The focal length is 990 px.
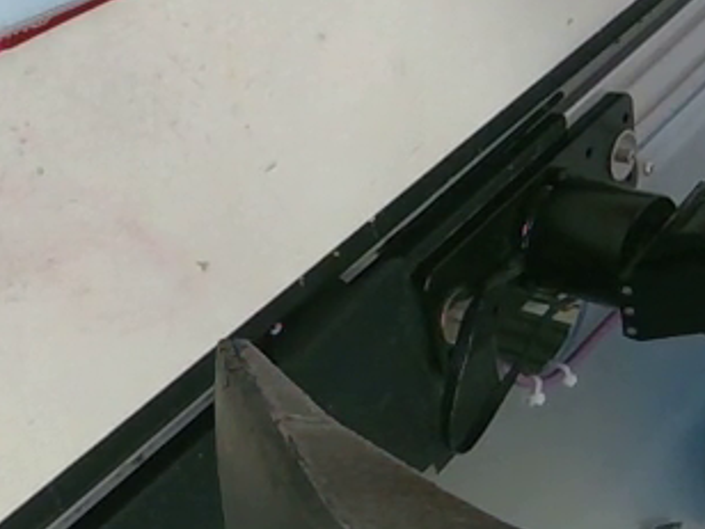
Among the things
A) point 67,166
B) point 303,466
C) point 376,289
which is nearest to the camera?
point 303,466

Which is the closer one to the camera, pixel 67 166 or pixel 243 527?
pixel 243 527

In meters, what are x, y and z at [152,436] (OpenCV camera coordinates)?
(-0.082, 0.071, 0.401)

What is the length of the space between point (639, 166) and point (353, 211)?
26.3cm

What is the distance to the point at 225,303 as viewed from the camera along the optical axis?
1.355 feet

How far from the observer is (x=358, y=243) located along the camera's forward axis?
1.556 feet

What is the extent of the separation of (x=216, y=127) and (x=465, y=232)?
0.604ft

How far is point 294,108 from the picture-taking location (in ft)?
1.366

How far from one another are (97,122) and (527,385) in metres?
0.363

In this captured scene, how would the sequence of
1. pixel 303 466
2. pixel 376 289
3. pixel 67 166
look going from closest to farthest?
pixel 303 466 < pixel 67 166 < pixel 376 289

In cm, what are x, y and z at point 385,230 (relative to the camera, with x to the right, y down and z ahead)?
(1.3, -1.6, 48.9)

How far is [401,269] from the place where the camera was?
1.655 feet

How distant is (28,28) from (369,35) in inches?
7.01

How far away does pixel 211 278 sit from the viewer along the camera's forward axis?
404 millimetres

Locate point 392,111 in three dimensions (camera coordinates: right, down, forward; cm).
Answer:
(1.6, -7.0, 46.7)

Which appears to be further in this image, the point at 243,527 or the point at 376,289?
the point at 376,289

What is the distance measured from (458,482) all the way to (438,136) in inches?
8.32

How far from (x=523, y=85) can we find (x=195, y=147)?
0.225 metres

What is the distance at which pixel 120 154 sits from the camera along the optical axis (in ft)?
1.153

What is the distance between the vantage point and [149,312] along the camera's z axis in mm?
382

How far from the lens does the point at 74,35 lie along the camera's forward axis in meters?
0.324

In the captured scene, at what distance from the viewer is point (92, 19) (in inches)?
12.90
